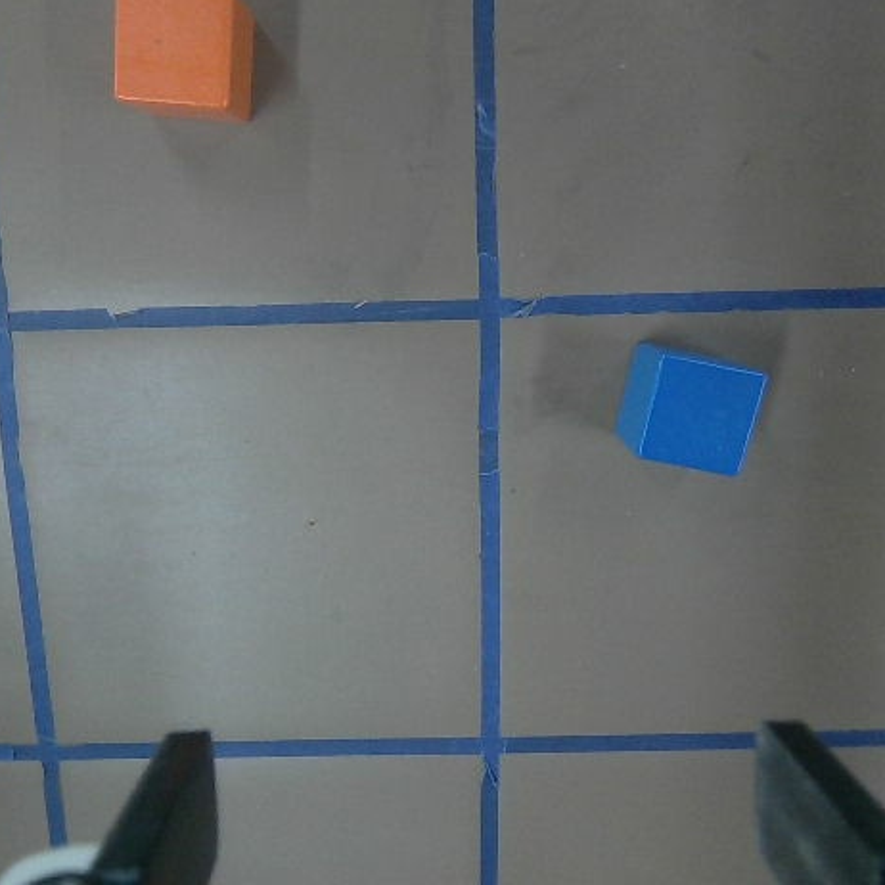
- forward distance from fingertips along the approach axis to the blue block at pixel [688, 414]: 9.6 inches.
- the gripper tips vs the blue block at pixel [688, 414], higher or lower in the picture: Lower.
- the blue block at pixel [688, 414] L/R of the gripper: Right.
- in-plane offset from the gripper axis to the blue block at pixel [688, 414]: Right 4.3 inches, up 1.4 inches.
